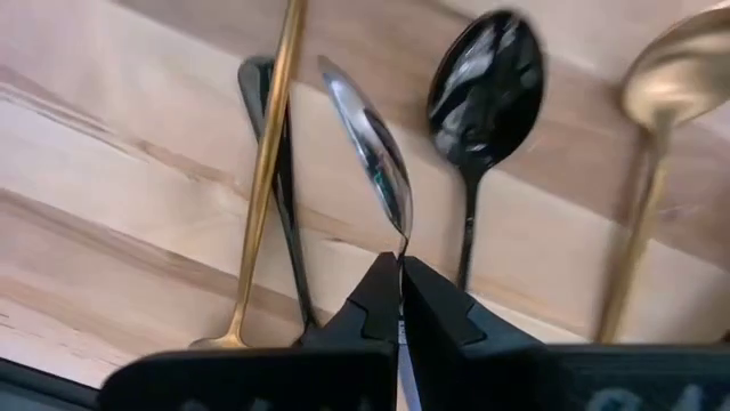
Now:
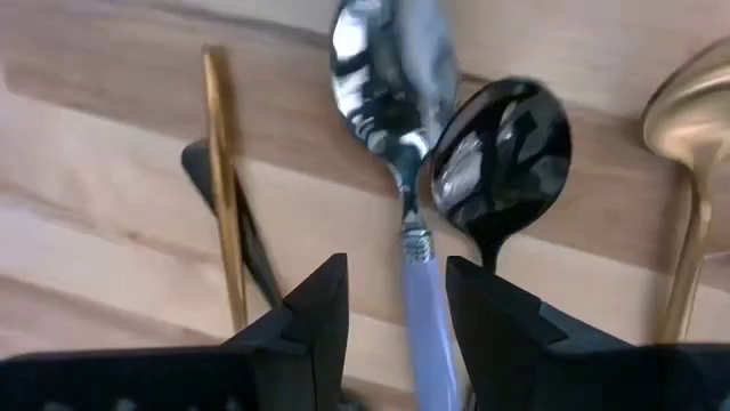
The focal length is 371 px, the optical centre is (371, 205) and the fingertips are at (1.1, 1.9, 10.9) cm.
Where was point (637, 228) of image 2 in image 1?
[606, 182]
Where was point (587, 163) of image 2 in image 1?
[574, 117]
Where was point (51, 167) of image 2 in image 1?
[74, 62]
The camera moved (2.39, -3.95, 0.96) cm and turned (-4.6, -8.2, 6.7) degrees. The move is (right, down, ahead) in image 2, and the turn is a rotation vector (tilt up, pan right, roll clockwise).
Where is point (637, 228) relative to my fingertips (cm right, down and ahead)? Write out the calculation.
Match in image 1: (606, 182)
Lens distortion: small
Corrected for the turn = (606, 182) rotated by (4.6, 8.2, -6.7) degrees = (685, 113)
Disparity in y = 113 - 228 = -115 px
Pixels from centre = 113 - 205 = -92 px
Depth = (focal length * move down - pixels from centre * move ahead) / disparity = (371 * (-3.95) - (-92) * 0.96) / (-115) = (-1465.45 - (-88.32)) / (-115) = -1377.13 / (-115) = 12.0 cm
Right of the camera = (x - centre x) * depth / focal length = (637 - 371) * 12.0 / 371 = 8.6 cm
Down from the camera = (y - centre y) * depth / focal length = (228 - 205) * 12.0 / 371 = 0.7 cm
Offset = (right, down, depth) - fingertips = (8.6, 0.7, 12.0) - (1.1, 1.9, 10.9) = (7.5, -1.2, 1.1) cm
Between the fingers? no
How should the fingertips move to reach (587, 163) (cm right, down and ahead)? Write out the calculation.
Match in image 1: (574, 117)
Lens distortion: small
Corrected for the turn = (574, 117) rotated by (4.6, 8.2, -6.7) degrees = (641, 45)
Disparity in y = 45 - 163 = -118 px
Pixels from centre = 45 - 205 = -160 px
Depth = (focal length * move down - pixels from centre * move ahead) / disparity = (371 * (-3.95) - (-160) * 0.96) / (-118) = (-1465.45 - (-153.6)) / (-118) = -1311.85 / (-118) = 11.1 cm
Right of the camera = (x - centre x) * depth / focal length = (587 - 371) * 11.1 / 371 = 6.5 cm
Down from the camera = (y - centre y) * depth / focal length = (163 - 205) * 11.1 / 371 = -1.3 cm
Offset = (right, down, depth) - fingertips = (6.5, -1.3, 11.1) - (1.1, 1.9, 10.9) = (5.4, -3.2, 0.2) cm
Between the fingers? no
